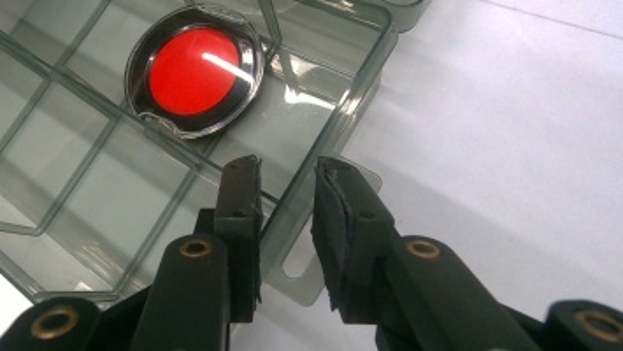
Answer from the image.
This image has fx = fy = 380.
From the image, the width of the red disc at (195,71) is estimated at 4.0 cm.
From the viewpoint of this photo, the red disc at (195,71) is 15.8 cm away.
